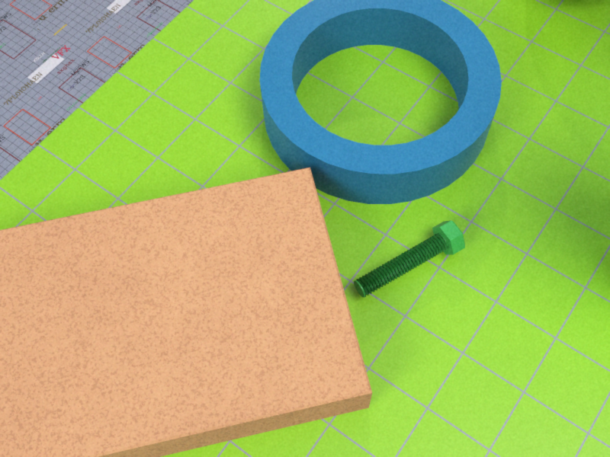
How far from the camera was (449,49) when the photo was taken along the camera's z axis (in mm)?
324

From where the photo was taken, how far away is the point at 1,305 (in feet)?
0.87

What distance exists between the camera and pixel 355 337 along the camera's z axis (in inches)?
10.07

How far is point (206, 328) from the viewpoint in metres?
0.26

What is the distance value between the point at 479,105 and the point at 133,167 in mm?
152

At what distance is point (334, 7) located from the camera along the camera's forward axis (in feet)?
1.08

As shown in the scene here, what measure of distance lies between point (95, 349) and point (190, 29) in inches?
6.89

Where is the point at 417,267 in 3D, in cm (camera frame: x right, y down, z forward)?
(4.6, 1.6, 29.2)

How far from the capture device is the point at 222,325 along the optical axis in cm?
25.9

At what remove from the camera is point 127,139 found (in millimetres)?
325

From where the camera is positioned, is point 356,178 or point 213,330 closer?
point 213,330

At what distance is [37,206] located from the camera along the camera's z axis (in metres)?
0.31

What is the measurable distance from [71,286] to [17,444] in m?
0.06

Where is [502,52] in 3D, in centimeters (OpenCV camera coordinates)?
(9.5, -8.4, 34.5)

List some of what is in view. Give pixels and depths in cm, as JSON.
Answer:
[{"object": "bolt", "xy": [413, 257], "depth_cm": 28.4}]

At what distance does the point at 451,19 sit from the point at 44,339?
0.22 meters

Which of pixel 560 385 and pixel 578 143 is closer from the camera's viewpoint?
pixel 560 385

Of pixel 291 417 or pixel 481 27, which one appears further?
pixel 481 27
